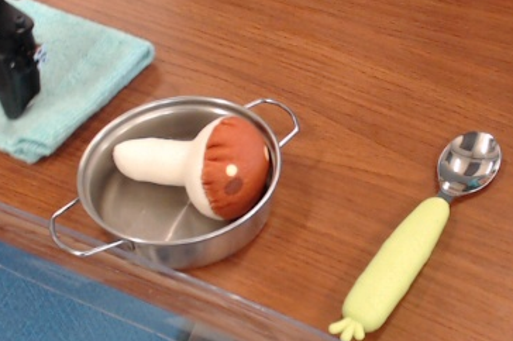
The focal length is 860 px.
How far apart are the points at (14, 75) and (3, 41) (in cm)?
1.9
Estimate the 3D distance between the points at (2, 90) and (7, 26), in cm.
4.3
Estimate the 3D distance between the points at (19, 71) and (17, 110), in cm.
2.8
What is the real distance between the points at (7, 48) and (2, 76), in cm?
1.6
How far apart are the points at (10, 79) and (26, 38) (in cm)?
2.6
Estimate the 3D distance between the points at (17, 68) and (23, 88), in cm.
2.7
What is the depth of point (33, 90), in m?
0.498
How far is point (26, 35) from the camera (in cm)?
45.0
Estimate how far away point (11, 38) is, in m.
0.455
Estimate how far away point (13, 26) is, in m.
0.445
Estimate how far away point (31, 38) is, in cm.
47.0
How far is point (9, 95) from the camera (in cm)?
47.1
